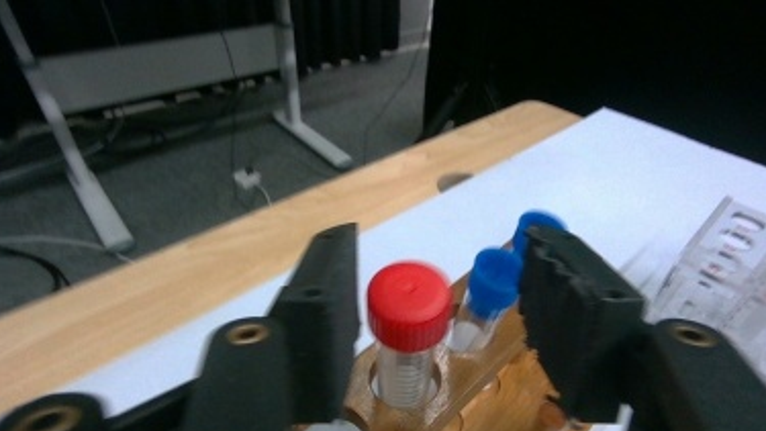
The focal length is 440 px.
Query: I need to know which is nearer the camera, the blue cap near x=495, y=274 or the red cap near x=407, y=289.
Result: the red cap
